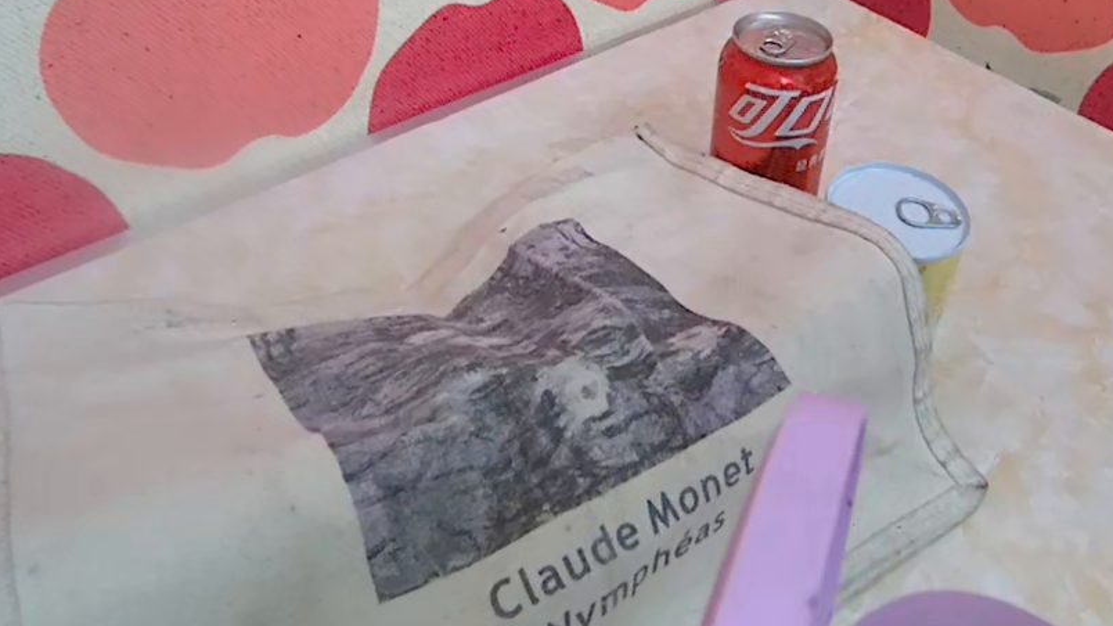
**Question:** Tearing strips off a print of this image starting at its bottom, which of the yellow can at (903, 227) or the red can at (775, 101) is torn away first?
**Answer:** The yellow can

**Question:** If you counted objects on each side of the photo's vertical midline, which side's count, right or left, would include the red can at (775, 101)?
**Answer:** Right

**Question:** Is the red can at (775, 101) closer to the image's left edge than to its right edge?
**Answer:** No

